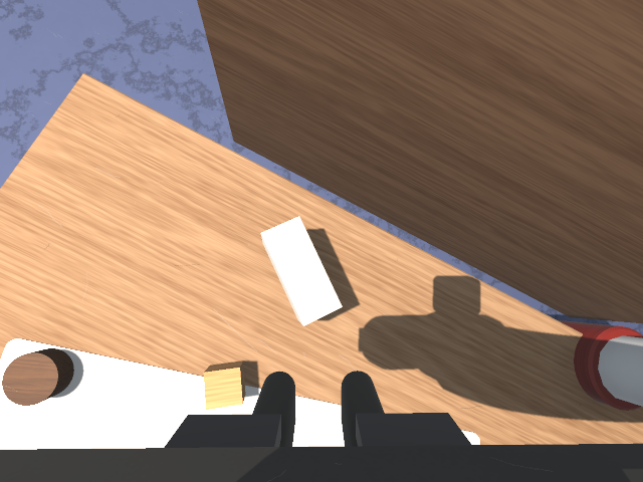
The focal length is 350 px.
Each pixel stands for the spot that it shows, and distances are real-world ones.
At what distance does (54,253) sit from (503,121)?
0.544 meters

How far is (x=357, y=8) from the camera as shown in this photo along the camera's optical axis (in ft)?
1.346

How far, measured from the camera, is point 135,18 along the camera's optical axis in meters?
1.030

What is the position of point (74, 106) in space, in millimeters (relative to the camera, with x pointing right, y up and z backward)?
(-260, 141, -373)

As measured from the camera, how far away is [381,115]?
58.0cm

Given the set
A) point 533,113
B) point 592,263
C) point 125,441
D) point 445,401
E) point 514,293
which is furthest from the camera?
point 514,293

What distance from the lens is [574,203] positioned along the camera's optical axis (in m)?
0.557

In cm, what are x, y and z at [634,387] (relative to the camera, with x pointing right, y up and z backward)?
(30.8, -14.4, -34.9)

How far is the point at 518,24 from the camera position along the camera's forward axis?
34.2cm

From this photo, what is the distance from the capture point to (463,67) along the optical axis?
41.8 cm

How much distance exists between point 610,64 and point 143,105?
47.0cm

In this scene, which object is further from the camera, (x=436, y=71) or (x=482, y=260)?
(x=482, y=260)

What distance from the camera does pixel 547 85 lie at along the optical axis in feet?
1.276

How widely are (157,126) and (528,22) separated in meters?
0.386

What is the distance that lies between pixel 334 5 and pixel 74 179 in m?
0.349

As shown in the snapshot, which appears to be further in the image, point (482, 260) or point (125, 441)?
point (482, 260)

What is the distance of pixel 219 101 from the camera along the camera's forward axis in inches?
40.46
